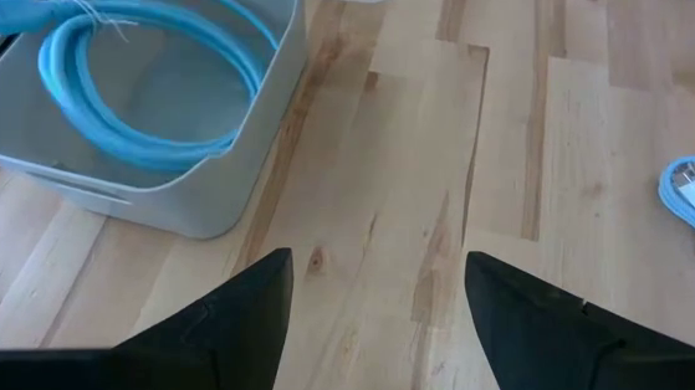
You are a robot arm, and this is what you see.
1. Depth reading at the blue coil at column 154, row 95? Reply in plain English.
Estimated at 30.2cm.
2. depth of the spot at pixel column 352, row 244
Reply in plain English.
24.8cm.
3. Give me the depth of the spot at pixel column 456, row 85. Reply in plain English.
The depth is 29.9cm.
4. Would you say the spot at pixel column 116, row 93 or the spot at pixel column 481, row 373 is farther from the camera? Reply in plain English.
The spot at pixel column 116, row 93 is the farther one.
5. Need depth of the spot at pixel column 75, row 5 from the camera. Reply in plain English.
About 23.9cm.
6. does the spot at pixel column 613, row 296 exceed 50cm in distance from the camera
no
